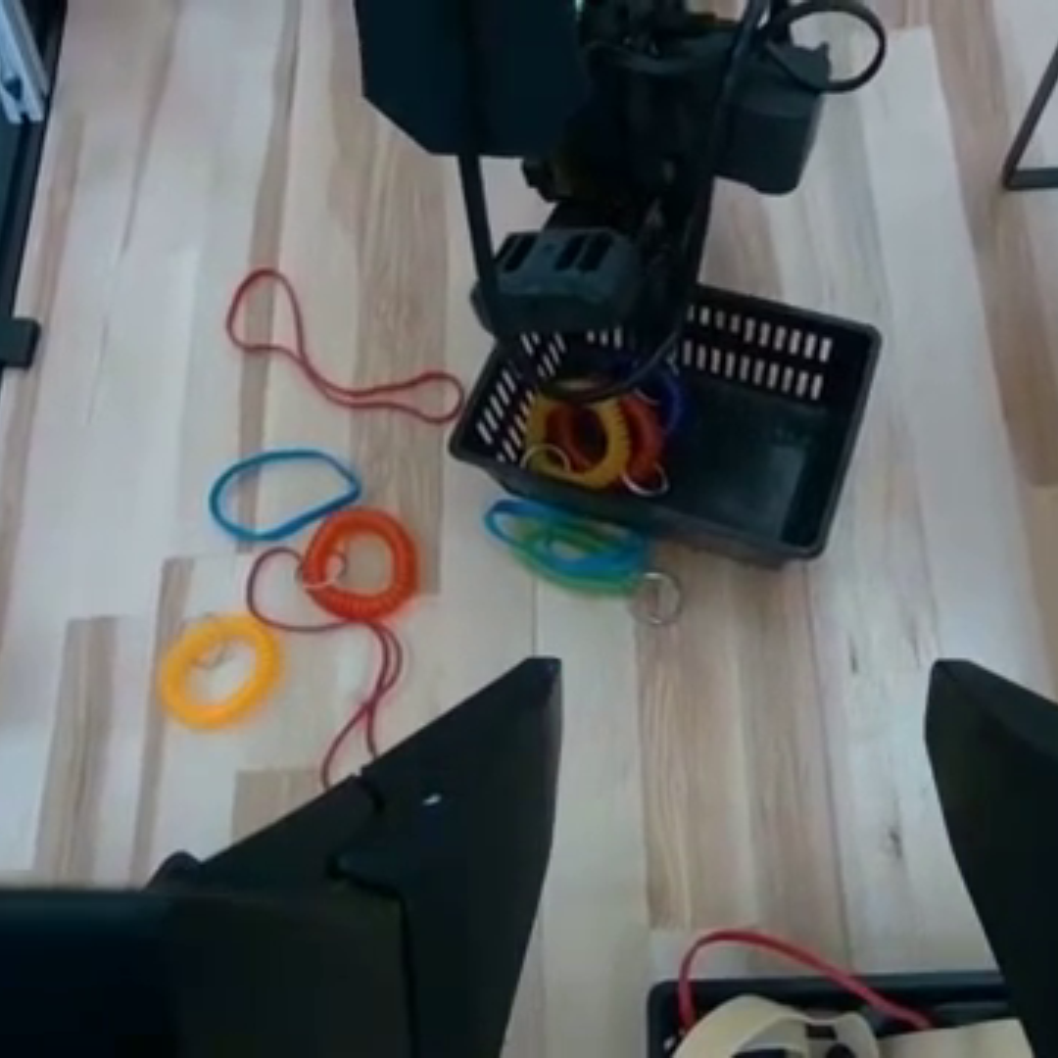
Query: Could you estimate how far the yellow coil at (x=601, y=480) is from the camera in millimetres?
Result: Approximately 420 mm.
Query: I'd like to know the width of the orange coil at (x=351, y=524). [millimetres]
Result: Close to 54 mm.
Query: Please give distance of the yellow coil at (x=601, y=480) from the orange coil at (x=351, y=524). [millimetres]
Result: About 121 mm.
